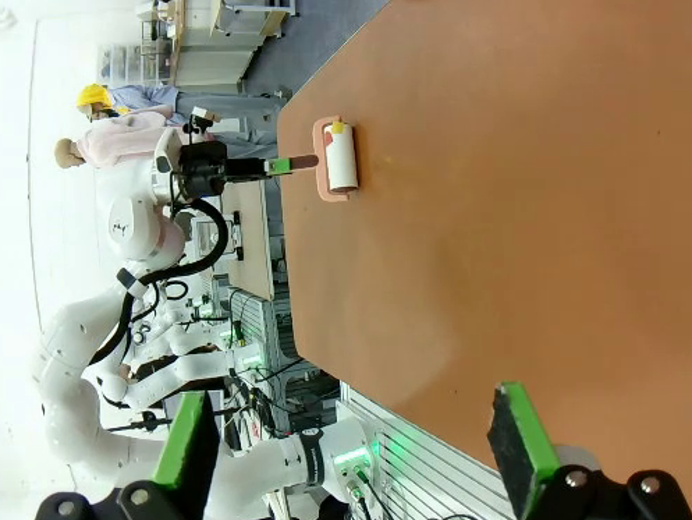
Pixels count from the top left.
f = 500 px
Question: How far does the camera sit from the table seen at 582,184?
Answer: 38 centimeters

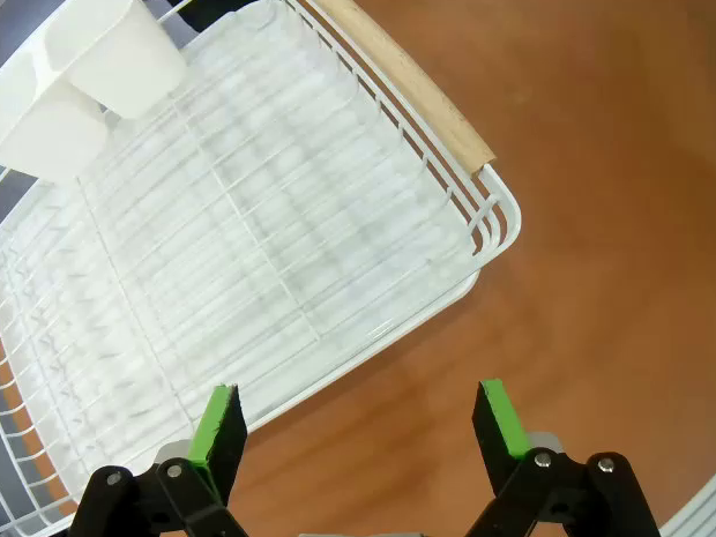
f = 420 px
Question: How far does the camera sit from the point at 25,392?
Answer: 32 centimeters

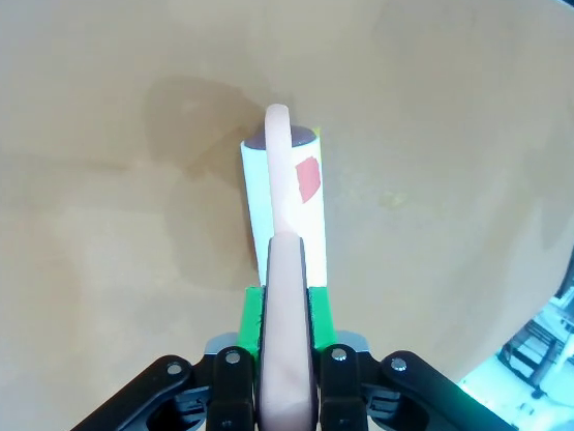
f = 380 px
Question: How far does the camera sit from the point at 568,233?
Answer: 62 centimeters

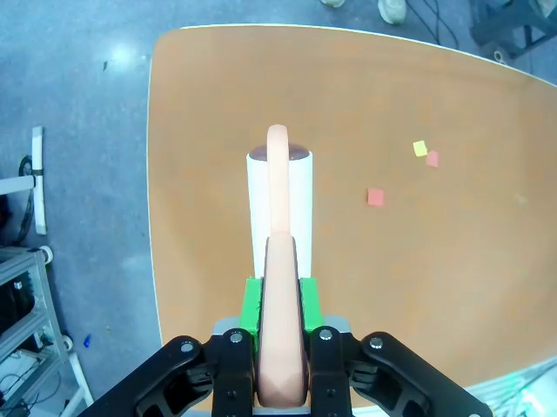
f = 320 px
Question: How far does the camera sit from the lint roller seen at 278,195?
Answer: 17 centimeters

